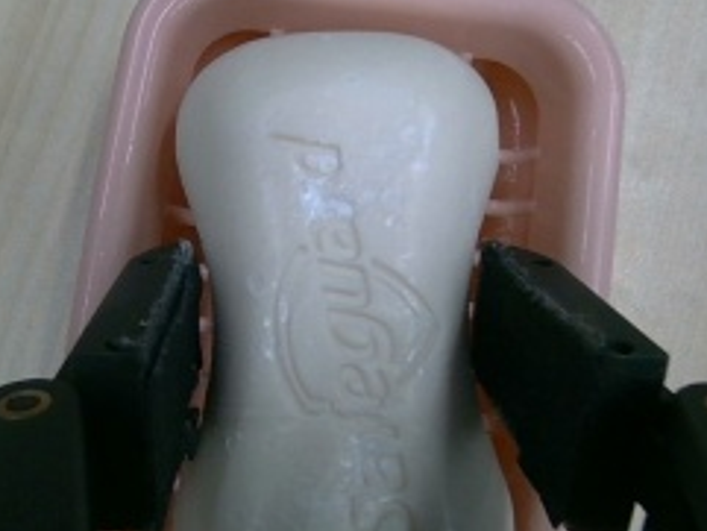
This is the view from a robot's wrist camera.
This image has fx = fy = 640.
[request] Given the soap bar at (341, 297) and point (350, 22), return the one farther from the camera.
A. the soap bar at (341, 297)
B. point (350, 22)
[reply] B.
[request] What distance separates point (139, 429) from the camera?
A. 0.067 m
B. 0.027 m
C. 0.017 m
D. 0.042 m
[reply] A.
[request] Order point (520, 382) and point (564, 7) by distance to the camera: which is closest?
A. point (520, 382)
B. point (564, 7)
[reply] A.
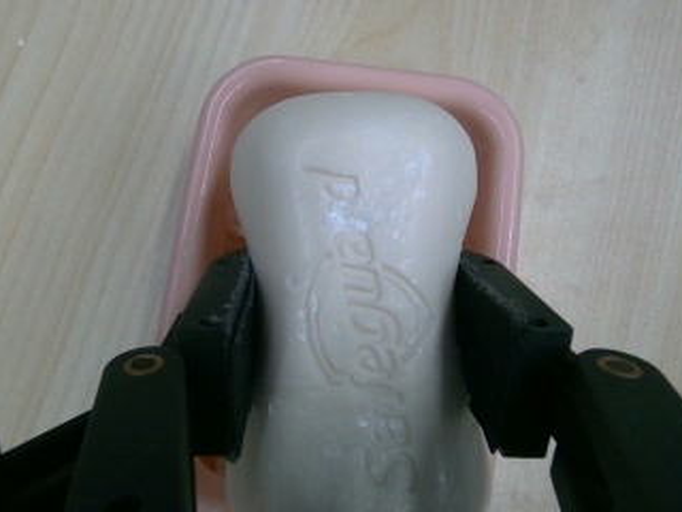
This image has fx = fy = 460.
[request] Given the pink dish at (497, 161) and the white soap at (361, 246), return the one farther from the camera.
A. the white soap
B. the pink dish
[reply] B.
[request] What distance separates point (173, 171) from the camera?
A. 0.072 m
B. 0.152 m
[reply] B.
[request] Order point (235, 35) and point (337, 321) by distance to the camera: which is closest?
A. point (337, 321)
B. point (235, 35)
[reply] A.
